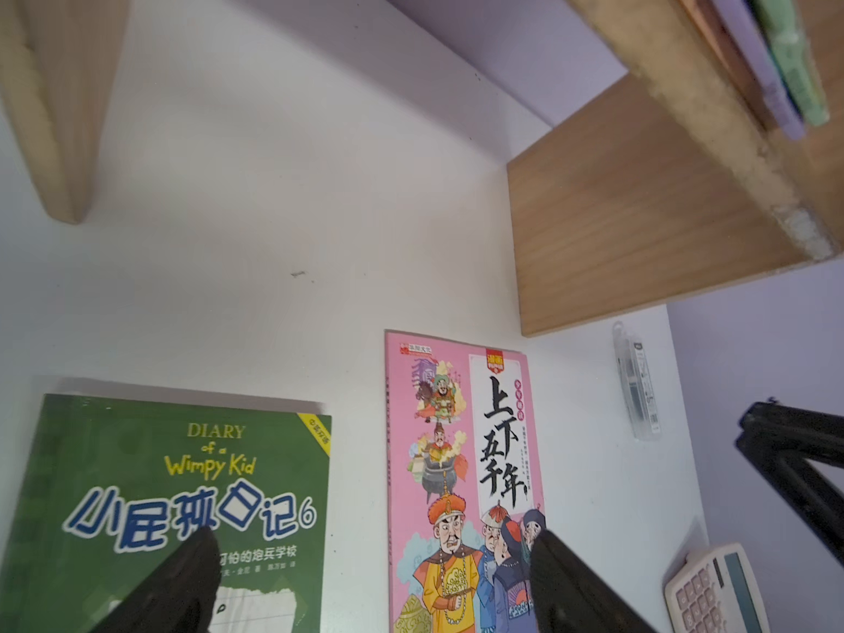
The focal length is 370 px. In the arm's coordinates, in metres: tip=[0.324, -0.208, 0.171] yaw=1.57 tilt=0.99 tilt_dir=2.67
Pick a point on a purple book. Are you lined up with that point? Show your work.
Purple book: pixel (740, 23)
Going straight down, the gripper lands at: (231, 513)
Offset right in the image ≈ 0.060 m
Offset up in the image ≈ 0.125 m
Image right, in the arm's axes = (cos(yaw), sin(yaw)) = (cos(1.57), sin(1.57)) = (0.001, 1.000)
Image up, in the arm's axes = (-sin(yaw), cos(yaw)) = (-1.000, 0.001)
Move = offset right × image right + offset up × image up = 0.060 × (0.001, 1.000) + 0.125 × (-1.000, 0.001) = (-0.125, 0.060) m
Target = tip + move = (0.324, -0.208) + (-0.125, 0.060) = (0.199, -0.148) m
Length of the move = √((-0.125)² + 0.060²) = 0.139 m
Lined up (within 0.02 m)? 0.139 ≥ 0.02, so no
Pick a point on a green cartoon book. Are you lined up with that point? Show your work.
Green cartoon book: pixel (137, 471)
Going straight down, the gripper lands at: (231, 513)
Offset right in the image ≈ -0.048 m
Offset up in the image ≈ 0.020 m
Image right, in the arm's axes = (cos(yaw), sin(yaw)) = (cos(1.57), sin(1.57)) = (0.001, 1.000)
Image up, in the arm's axes = (-sin(yaw), cos(yaw)) = (-1.000, 0.001)
Move = offset right × image right + offset up × image up = -0.048 × (0.001, 1.000) + 0.020 × (-1.000, 0.001) = (-0.020, -0.048) m
Target = tip + move = (0.324, -0.208) + (-0.020, -0.048) = (0.304, -0.256) m
Length of the move = √((-0.020)² + (-0.048)²) = 0.052 m
Lined up (within 0.02 m)? 0.052 ≥ 0.02, so no
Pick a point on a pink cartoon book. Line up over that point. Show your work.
Pink cartoon book: pixel (468, 519)
Going straight down, the gripper lands at: (231, 513)
Offset right in the image ≈ 0.190 m
Offset up in the image ≈ -0.011 m
Image right, in the arm's axes = (cos(yaw), sin(yaw)) = (cos(1.57), sin(1.57)) = (0.001, 1.000)
Image up, in the arm's axes = (-sin(yaw), cos(yaw)) = (-1.000, 0.001)
Move = offset right × image right + offset up × image up = 0.190 × (0.001, 1.000) + (-0.011) × (-1.000, 0.001) = (0.011, 0.190) m
Target = tip + move = (0.324, -0.208) + (0.011, 0.190) = (0.335, -0.018) m
Length of the move = √(0.011² + 0.190²) = 0.190 m
Lined up to begin with (within 0.02 m)? 0.190 ≥ 0.02, so no
